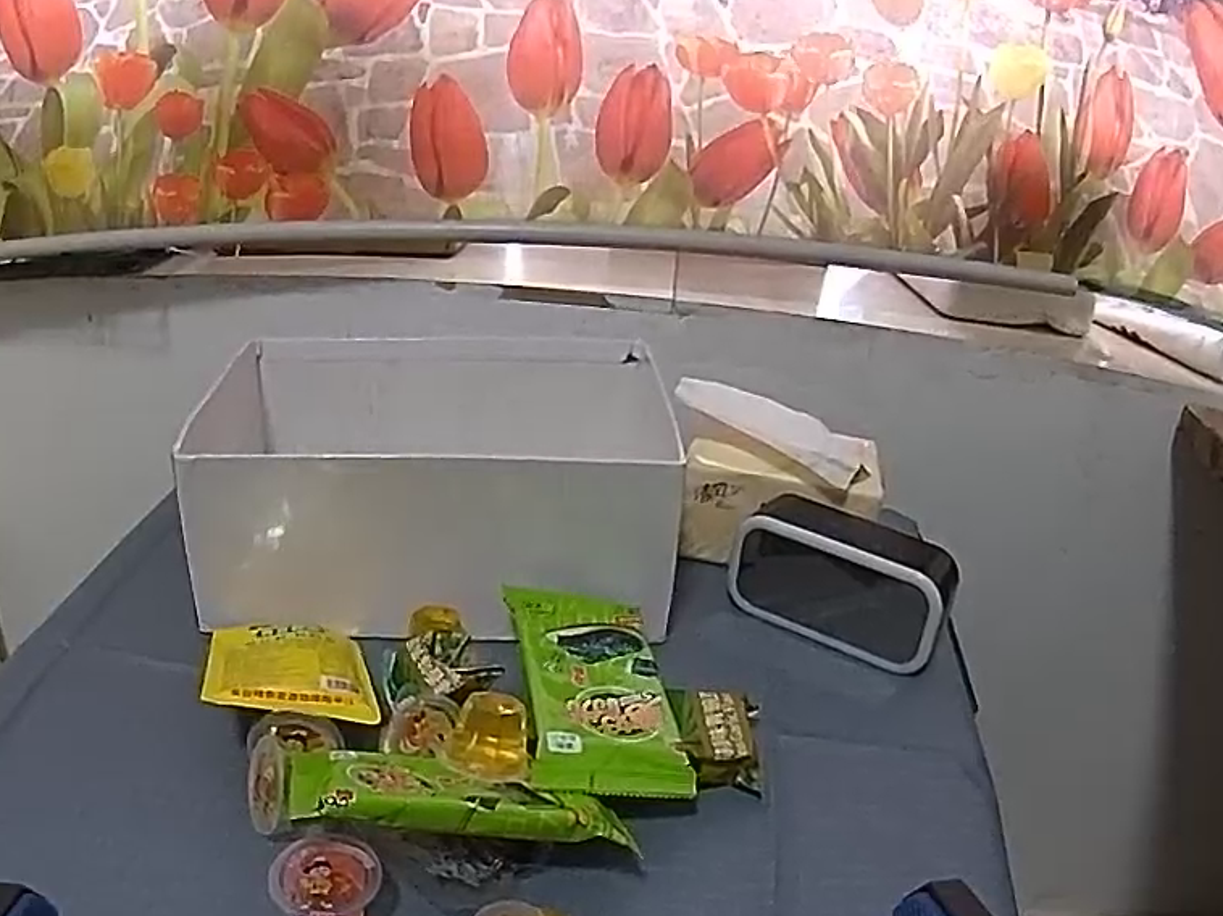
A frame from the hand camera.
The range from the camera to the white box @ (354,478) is 53.6 cm.
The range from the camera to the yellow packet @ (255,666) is 50.9 cm.
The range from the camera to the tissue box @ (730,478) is 62.7 cm.
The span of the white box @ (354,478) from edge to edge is 28.0 cm.
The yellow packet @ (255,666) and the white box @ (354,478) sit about 11.6 cm from each other.
